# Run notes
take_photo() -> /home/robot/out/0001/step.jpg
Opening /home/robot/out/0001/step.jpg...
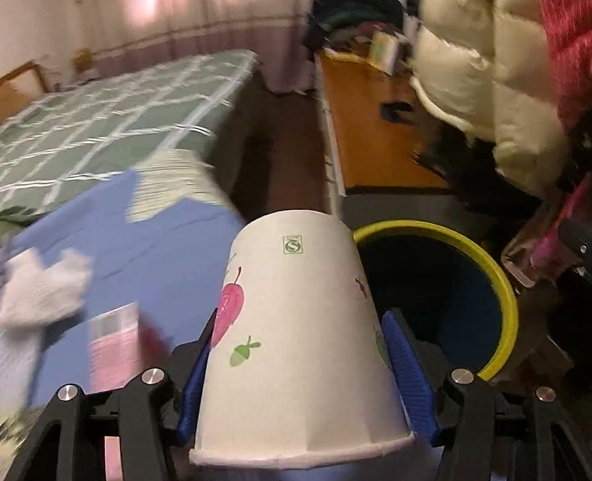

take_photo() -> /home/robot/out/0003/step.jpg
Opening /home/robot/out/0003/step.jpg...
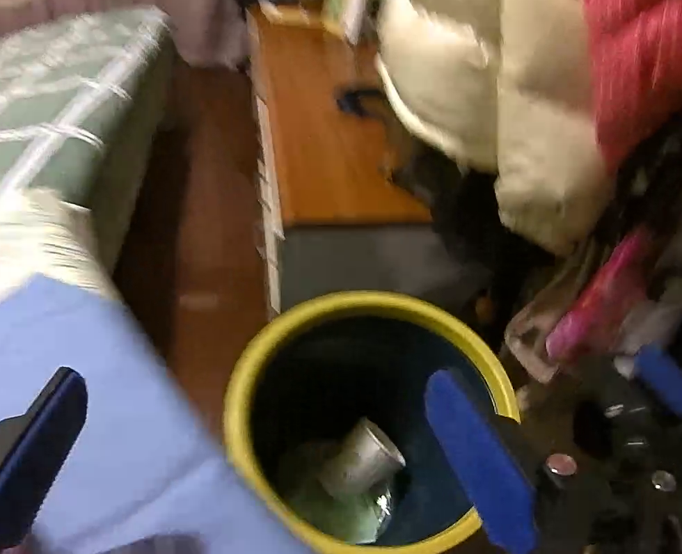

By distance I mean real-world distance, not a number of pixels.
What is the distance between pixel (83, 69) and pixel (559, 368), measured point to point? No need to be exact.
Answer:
Measured point to point, pixel (83, 69) and pixel (559, 368) are 1425 mm apart.
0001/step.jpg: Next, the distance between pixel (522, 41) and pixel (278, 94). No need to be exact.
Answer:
Measured point to point, pixel (522, 41) and pixel (278, 94) are 2841 mm apart.
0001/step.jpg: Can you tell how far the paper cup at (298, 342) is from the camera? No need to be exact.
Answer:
The picture puts the paper cup at (298, 342) at a depth of 80 mm.
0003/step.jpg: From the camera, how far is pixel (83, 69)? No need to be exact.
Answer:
Pixel (83, 69) appears at a camera distance of 1055 mm.
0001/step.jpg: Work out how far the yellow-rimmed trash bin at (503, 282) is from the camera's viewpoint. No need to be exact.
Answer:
The camera sees the yellow-rimmed trash bin at (503, 282) at a depth of 311 mm.
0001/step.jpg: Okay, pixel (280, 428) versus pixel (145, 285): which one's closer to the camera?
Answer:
Comparing pixel (280, 428) and pixel (145, 285), the smaller distance from the camera belongs to pixel (280, 428).
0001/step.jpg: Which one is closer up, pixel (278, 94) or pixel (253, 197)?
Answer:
Comparing how far pixel (278, 94) and pixel (253, 197) are from the camera, the nearer is pixel (253, 197).
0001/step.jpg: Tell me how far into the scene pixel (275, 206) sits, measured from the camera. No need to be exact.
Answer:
From where the picture was taken, pixel (275, 206) is about 1699 mm away.
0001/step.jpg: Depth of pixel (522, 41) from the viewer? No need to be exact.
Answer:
Looking through the camera, pixel (522, 41) is about 219 mm away.
